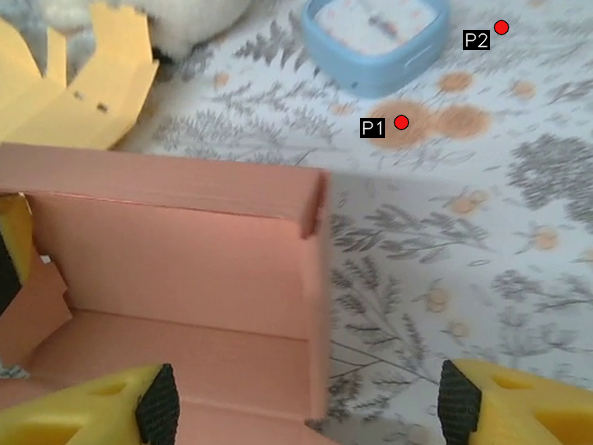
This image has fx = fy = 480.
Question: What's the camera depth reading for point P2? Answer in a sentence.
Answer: The picture puts point P2 at a depth of 0.359 meters.

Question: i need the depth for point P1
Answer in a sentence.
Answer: Along the camera's viewing axis, point P1 is 0.327 meters out.

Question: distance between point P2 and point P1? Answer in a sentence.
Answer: distance from point P2 to point P1 is roughly 0.122 meters

